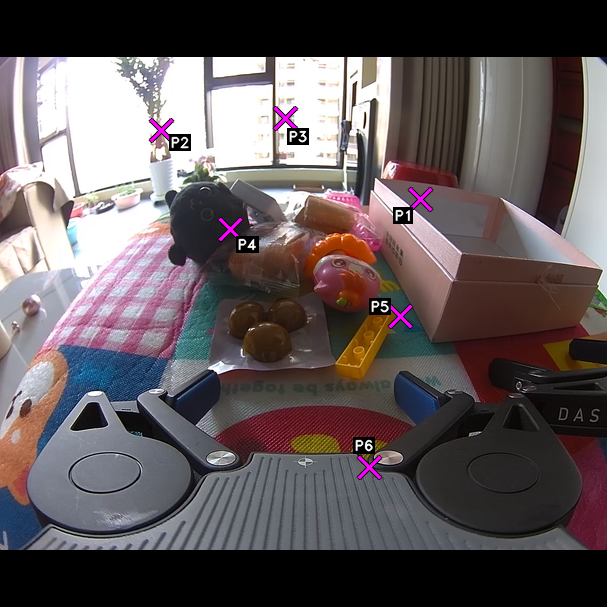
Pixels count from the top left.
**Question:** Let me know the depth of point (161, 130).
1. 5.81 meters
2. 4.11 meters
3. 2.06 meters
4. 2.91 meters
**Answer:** 3

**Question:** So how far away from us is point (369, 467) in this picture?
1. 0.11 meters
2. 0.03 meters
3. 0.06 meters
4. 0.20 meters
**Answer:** 3

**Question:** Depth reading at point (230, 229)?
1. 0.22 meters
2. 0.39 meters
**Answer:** 1

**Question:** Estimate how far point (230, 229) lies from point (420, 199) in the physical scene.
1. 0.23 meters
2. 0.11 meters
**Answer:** 1

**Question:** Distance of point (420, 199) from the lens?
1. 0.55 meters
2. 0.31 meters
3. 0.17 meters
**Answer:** 2

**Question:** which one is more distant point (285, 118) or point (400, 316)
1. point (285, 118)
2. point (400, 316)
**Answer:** 1

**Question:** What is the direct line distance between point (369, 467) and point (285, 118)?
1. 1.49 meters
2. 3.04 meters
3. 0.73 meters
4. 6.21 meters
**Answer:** 2

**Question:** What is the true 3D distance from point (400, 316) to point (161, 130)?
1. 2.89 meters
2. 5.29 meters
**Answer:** 1

